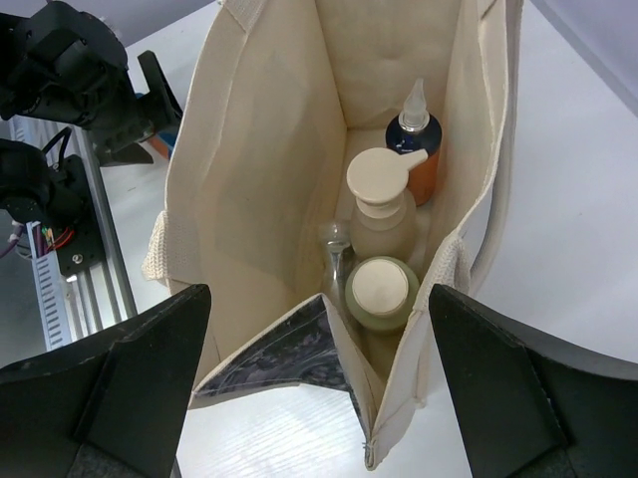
Quick one: the orange spray bottle at (414, 139) nearer the lens than the beige bottle at (379, 204)? Yes or no?
Answer: No
From this vantage point, how far off is the sage-green bottle at (381, 291)? Reply in plain English.
Answer: Estimated at 329mm.
depth check: the surface at (164, 307) vs the surface at (366, 342), which is farther
Reply in plain English.
Answer: Looks like the surface at (366, 342).
Find which of the surface at (78, 358) and the surface at (330, 89) lies farther from the camera. Reply in plain English.
Answer: The surface at (330, 89) is farther.
Between the surface at (87, 272) and the surface at (284, 276), which is further from where the shot was taken? Reply in plain English.
Answer: The surface at (87, 272) sits farther back.
Report the depth value at the surface at (104, 427). Reply in plain English.
Answer: It's 80mm away.
Next, the distance between the orange spray bottle at (414, 139) and the sage-green bottle at (381, 291). Reply in plain English.
Answer: Close to 153mm.
